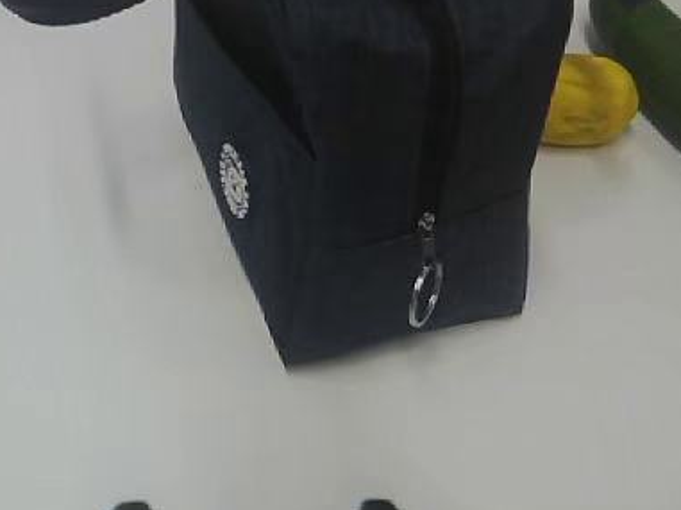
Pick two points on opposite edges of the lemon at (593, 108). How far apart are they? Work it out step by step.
Physical span ≈ 4.9 cm
Endpoints: (585, 148), (606, 55)
Span in the image = √((606 − 585)² + (148 − 55)²) = 95 px
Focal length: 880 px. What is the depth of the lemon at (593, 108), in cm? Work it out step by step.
Distance from the camera = focal length × physical span ÷ span in the image = 880 × 4.9 ÷ 95 = 45.4 cm
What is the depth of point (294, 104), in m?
0.32
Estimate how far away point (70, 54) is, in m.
0.58
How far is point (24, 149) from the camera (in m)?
0.53
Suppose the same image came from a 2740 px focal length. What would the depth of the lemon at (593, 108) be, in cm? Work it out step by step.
Distance from the camera = focal length × physical span ÷ span in the image = 2740 × 4.9 ÷ 95 = 141.3 cm
